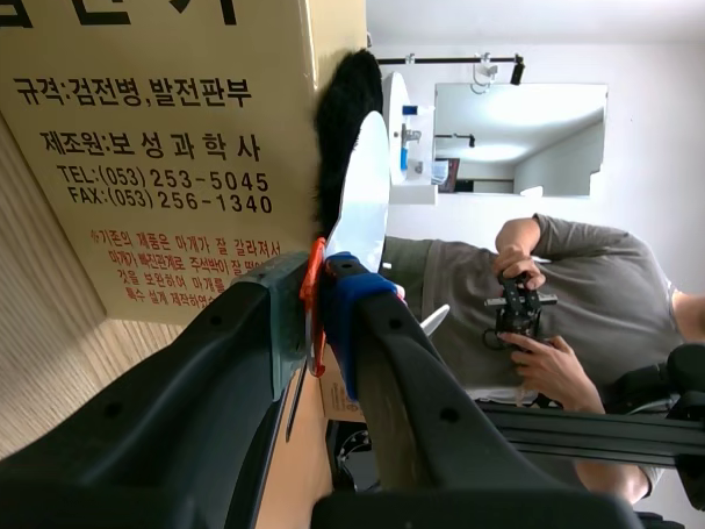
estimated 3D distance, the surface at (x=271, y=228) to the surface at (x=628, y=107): 274.2 cm
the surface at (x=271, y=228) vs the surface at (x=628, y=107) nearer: The surface at (x=271, y=228)
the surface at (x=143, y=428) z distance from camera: 5.9 cm
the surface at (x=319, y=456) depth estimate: 67.1 cm
